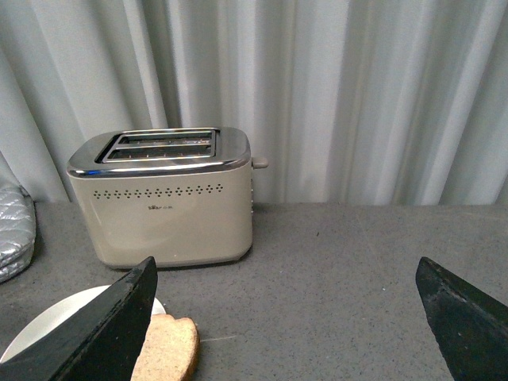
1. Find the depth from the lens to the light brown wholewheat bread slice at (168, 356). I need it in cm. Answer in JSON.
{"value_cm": 33.9}
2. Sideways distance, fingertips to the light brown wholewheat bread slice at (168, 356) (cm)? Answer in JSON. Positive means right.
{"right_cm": -10.1}
